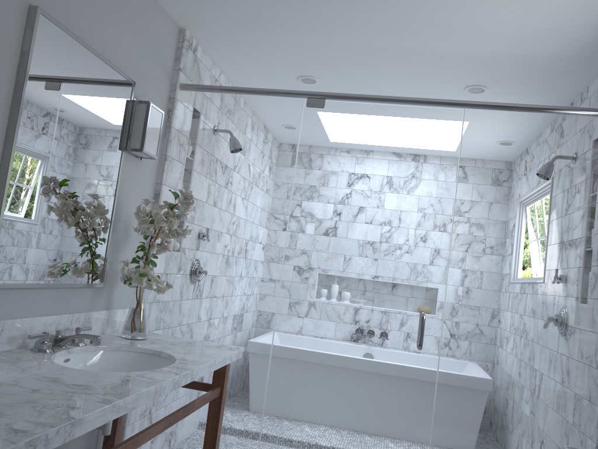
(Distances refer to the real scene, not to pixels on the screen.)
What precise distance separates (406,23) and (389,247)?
4655 millimetres

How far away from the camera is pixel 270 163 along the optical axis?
7756mm

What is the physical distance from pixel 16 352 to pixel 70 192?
640mm

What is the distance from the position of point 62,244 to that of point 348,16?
168 cm

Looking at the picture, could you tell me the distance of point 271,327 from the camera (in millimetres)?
6696

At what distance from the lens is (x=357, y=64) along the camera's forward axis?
122 inches

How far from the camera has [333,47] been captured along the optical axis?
2905mm

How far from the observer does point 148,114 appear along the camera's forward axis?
2492 millimetres

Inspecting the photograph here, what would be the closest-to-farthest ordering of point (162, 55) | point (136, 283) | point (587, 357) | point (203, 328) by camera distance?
point (136, 283) < point (162, 55) < point (587, 357) < point (203, 328)

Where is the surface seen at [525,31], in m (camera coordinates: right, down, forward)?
(1.08, -0.92, 2.47)

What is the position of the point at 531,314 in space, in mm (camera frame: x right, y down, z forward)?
(2544, 989, 5675)

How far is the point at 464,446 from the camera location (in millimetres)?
5301

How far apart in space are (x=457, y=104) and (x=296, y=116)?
5.01 meters

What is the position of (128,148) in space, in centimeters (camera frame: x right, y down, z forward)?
(-82, -36, 249)

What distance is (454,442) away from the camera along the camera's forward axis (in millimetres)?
5298

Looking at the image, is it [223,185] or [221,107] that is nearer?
[223,185]

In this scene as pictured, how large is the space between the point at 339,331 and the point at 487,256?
225cm

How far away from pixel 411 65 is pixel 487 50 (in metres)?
0.45

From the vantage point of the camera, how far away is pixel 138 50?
2506 millimetres

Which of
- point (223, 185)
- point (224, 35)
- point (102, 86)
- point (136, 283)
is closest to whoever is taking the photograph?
point (102, 86)

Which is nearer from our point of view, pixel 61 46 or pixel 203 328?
pixel 61 46

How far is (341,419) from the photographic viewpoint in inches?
212

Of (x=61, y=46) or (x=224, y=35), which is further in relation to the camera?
(x=224, y=35)
